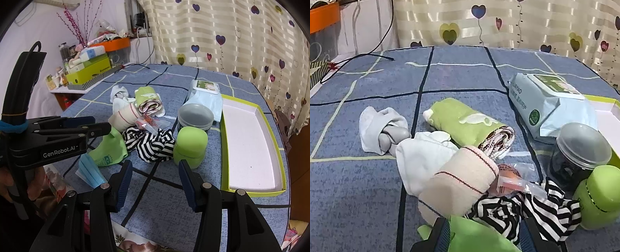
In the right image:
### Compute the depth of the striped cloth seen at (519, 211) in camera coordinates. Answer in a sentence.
The depth of the striped cloth seen at (519, 211) is 0.184 m.

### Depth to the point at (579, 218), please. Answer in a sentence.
By my estimate, the point at (579, 218) is 0.174 m from the camera.

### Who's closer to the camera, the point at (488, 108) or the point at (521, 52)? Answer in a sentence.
Checking the point at (488, 108) against the point at (521, 52), the one with less depth is the point at (488, 108).

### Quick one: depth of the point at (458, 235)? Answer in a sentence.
Looking through the camera, the point at (458, 235) is about 0.159 m away.

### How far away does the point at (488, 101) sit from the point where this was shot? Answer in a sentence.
From where the picture was taken, the point at (488, 101) is about 0.372 m away.

